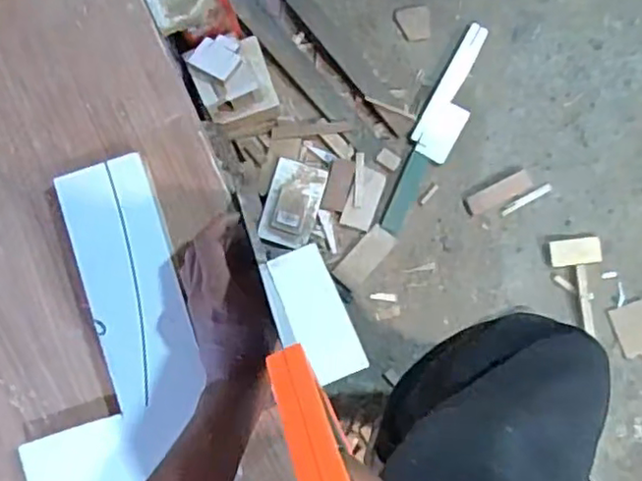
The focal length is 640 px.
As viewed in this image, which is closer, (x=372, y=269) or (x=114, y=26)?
(x=114, y=26)

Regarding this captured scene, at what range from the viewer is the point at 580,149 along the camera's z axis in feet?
4.097

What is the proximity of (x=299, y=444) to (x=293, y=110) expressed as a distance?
3.412 ft

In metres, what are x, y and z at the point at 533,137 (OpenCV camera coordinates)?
(0.419, -0.203, 1.265)

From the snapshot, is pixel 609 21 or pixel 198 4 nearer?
pixel 198 4

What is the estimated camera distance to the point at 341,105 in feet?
4.188

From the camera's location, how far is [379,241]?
1.263 metres

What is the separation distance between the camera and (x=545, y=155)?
1261mm

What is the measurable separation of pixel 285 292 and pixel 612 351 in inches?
36.79

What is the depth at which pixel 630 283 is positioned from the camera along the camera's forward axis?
123.6 centimetres

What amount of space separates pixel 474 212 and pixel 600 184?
0.246m

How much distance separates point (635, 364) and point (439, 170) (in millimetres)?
525

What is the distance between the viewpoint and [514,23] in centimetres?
125.2

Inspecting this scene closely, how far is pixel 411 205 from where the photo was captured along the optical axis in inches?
49.77

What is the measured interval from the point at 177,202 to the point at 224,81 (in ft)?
2.067

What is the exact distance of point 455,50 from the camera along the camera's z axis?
4.155 feet

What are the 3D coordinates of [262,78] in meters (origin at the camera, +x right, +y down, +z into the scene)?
(-0.111, -0.305, 1.198)

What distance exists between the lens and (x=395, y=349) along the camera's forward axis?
1262mm

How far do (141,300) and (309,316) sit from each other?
0.462 feet

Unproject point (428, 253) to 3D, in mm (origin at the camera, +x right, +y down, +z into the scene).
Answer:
(212, 26, 1263)

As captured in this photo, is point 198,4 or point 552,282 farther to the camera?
point 552,282
